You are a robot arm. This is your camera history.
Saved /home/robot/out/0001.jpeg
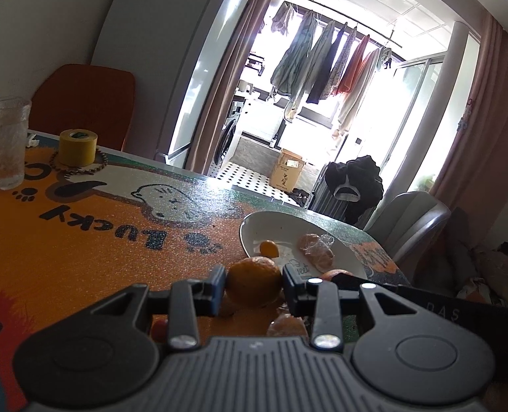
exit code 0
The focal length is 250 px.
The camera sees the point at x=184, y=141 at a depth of 1107 millimeters.
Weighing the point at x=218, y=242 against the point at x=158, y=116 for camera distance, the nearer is the point at x=218, y=242.
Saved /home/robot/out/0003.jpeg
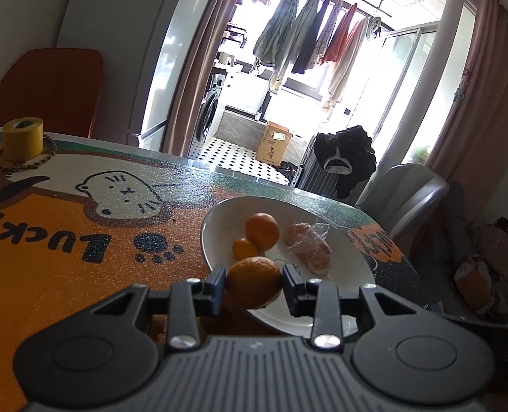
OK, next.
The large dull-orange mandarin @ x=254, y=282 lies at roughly 128 millimeters from the camera.
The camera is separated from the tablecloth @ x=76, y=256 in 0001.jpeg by 212 millimeters.
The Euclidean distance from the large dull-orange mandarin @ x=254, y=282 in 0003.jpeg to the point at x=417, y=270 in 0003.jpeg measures 1713 millimeters.
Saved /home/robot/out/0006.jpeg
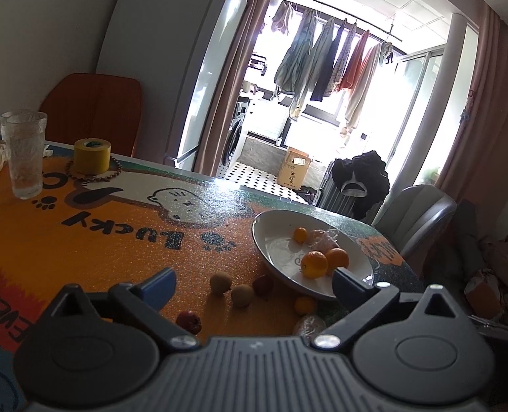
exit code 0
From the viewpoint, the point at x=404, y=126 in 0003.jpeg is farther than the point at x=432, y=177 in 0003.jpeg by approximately 244 millimeters.
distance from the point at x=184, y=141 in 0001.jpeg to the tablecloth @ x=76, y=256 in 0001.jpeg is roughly 973 millimeters
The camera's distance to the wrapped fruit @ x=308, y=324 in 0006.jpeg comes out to 238 millimeters.
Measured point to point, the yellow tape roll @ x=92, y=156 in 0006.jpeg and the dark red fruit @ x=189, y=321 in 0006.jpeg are 356 millimeters apart.
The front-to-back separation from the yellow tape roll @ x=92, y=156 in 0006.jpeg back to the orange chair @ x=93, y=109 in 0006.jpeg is 396 millimeters.
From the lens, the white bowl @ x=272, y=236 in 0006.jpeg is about 389 millimeters away.
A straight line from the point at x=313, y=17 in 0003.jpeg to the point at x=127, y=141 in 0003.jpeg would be 2012 millimeters long.
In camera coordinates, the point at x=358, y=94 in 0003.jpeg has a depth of 2098 millimeters.
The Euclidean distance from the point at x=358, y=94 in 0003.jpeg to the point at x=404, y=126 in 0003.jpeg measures 950 millimeters.
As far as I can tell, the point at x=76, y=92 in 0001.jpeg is 696 millimeters from the camera.
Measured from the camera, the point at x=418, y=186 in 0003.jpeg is 1147 millimeters away.
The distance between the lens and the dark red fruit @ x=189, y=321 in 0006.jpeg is 198 millimeters.
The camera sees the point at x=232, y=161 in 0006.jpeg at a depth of 2700 millimeters.
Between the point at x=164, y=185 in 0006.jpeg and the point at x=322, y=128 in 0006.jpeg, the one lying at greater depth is the point at x=322, y=128 in 0006.jpeg.
